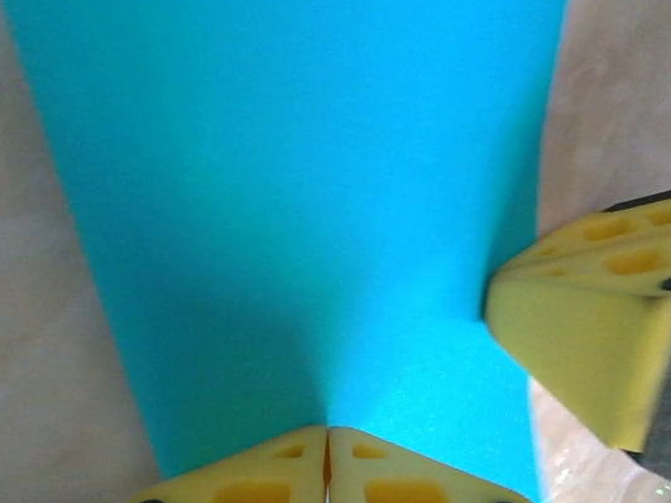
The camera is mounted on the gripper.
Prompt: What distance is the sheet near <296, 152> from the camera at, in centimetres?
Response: Approximately 7.4 cm

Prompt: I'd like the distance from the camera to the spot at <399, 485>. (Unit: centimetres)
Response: Approximately 7.1 cm

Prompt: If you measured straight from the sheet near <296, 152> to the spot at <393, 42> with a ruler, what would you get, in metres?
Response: Approximately 0.024 m

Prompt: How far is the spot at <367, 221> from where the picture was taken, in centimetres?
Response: Approximately 8.7 cm

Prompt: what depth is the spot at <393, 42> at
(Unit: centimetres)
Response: Approximately 7.9 cm

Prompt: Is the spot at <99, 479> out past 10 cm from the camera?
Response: No

